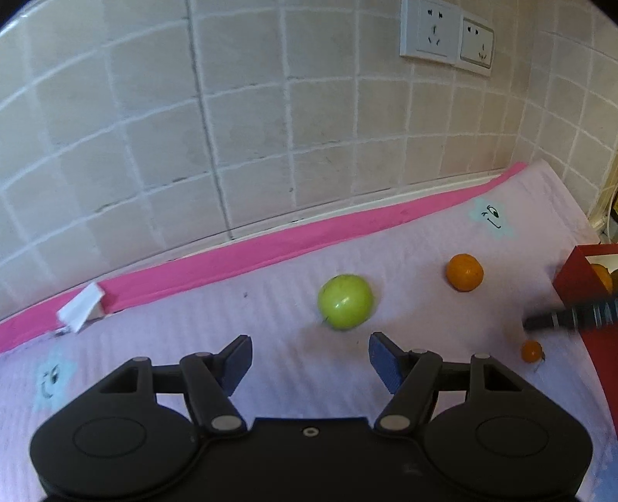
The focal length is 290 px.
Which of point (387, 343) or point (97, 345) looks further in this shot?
point (97, 345)

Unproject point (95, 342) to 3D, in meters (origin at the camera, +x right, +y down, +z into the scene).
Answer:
(-0.215, 0.071, 0.224)

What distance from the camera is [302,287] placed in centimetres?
27.6

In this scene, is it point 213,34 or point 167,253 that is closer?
point 213,34

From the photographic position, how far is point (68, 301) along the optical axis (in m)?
0.226

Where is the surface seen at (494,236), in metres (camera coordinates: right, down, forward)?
(0.243, -0.046, 0.324)

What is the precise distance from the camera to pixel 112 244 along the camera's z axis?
24.4 centimetres

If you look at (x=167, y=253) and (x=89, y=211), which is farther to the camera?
(x=167, y=253)

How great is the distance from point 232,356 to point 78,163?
0.730 ft

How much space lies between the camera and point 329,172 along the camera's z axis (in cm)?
30.4

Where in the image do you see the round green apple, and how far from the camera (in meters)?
(345, 301), 0.232 meters

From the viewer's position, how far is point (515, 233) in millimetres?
327

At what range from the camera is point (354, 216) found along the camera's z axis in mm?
329

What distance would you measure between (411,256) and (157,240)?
0.272 m

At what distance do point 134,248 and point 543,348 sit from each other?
1.432 feet

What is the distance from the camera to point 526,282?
0.911 ft

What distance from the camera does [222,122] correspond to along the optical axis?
22.1 cm

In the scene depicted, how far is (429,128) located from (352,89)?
12.9 centimetres
